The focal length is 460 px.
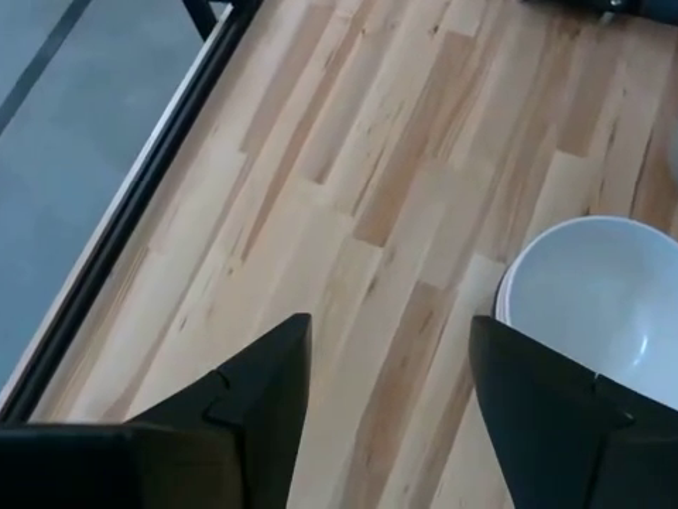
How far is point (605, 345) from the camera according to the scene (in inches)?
15.14

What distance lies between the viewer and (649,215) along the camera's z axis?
0.46m

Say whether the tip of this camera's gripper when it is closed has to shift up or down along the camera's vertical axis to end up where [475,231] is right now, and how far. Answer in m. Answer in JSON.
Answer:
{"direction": "up", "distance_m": 0.045}

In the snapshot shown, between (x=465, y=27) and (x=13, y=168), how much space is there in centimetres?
168.8

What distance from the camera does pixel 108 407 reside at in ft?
1.57

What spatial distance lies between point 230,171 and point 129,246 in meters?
0.14

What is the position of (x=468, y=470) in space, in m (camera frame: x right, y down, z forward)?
(0.120, 0.200, 0.417)

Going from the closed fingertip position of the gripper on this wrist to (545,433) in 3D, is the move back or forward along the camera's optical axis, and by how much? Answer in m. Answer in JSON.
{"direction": "back", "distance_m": 0.037}

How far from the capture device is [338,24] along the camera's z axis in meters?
0.58

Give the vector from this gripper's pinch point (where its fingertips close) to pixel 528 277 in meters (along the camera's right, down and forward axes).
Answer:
(0.154, 0.001, 0.288)

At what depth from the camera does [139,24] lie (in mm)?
1766

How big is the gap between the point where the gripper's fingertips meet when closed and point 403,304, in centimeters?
36.5

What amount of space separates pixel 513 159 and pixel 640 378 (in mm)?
256

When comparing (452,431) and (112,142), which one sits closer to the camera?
(452,431)

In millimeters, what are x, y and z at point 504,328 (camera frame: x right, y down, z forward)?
(35, 16, 95)

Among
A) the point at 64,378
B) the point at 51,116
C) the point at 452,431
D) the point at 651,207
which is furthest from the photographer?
the point at 51,116

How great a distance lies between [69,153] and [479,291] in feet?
5.36

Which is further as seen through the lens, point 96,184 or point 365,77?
point 96,184

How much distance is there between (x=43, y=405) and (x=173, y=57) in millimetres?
1523

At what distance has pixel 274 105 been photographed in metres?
0.56

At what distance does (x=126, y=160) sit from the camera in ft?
5.19

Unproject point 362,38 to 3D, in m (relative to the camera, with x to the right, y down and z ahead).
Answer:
(0.029, -0.269, 0.570)

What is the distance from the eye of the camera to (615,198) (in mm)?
471

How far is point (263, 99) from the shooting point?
1.843 ft

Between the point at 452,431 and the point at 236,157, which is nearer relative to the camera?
the point at 452,431

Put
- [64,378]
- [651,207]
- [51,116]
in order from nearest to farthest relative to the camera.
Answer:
[651,207] < [64,378] < [51,116]

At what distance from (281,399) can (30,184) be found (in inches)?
73.88
